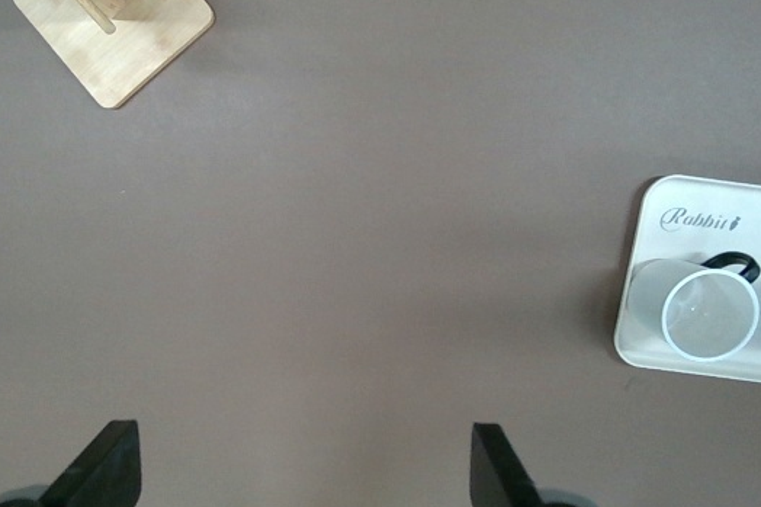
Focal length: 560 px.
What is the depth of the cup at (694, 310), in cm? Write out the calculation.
Real size ≈ 9.9 cm
Edge pixels: (694, 263), (694, 359)
Size in the image = 359 - 263 = 96 px
Distance from the camera = focal length · real size / size in the image = 560 · 9.9 / 96 = 57.8 cm
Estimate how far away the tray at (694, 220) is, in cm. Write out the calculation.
Real size ≈ 22.4 cm
Edge pixels: (705, 375), (729, 182)
Size in the image = √((729 - 705)² + (375 - 182)²) = 194 px
Distance from the camera = focal length · real size / size in the image = 560 · 22.4 / 194 = 64.7 cm
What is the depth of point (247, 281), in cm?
64.8
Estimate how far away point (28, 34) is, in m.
0.61
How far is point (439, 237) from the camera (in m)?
0.64
